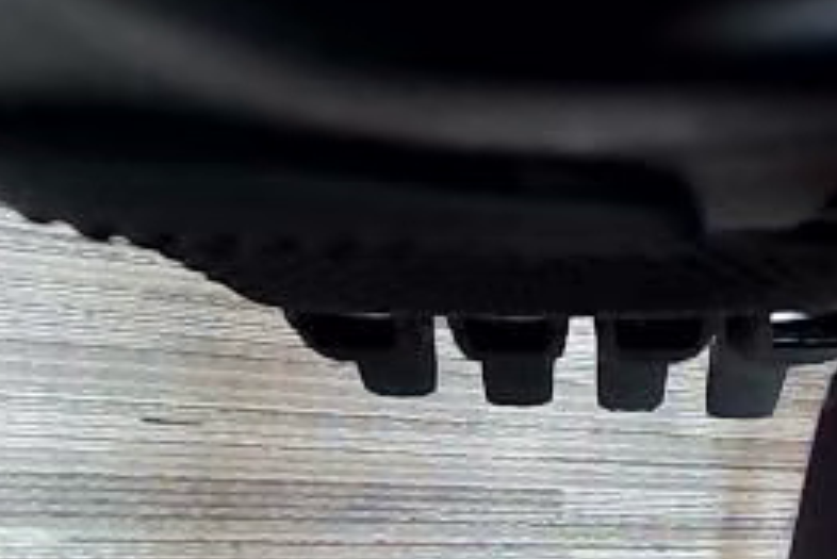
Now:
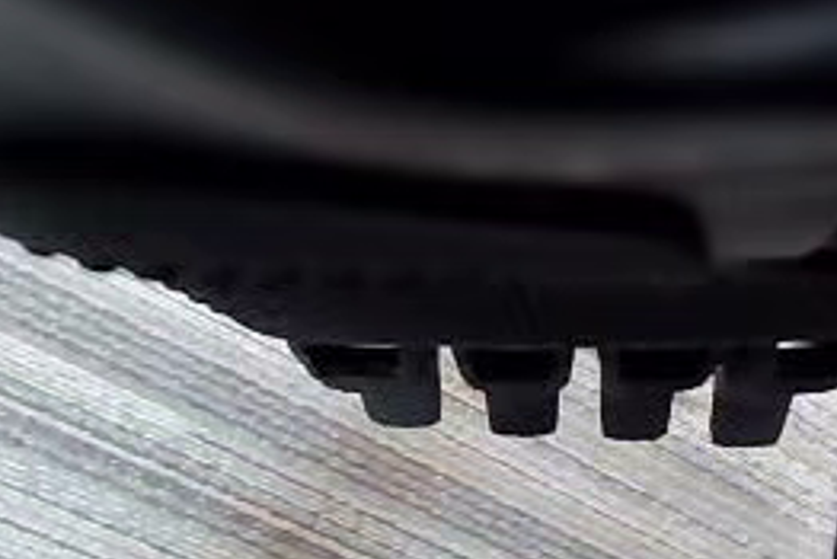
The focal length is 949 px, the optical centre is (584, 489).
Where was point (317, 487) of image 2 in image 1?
[194, 540]
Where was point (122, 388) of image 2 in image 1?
out of view
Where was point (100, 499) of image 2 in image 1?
out of view
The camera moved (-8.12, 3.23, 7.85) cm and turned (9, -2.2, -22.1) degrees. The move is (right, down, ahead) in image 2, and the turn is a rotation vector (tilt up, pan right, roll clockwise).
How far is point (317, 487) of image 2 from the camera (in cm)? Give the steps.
In image 1: (194, 540)
Lens distortion: small
Without the rotation = (194, 540) rotated by (-9, 2.2, 22.1) degrees = (213, 542)
Parallax in x = 213 - 317 = -104 px
Pixels from centre = 213 - 584 = -371 px
Depth = (focal length * move right - pixels from centre * move ahead) / parallax = (949 * (-8.12) - (-371) * 7.85) / (-104) = (-7705.88 - (-2912.35)) / (-104) = -4793.53 / (-104) = 46.1 cm
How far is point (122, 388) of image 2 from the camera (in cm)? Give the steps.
In image 1: out of view, so can't triangulate
Estimated depth: about 44.5 cm
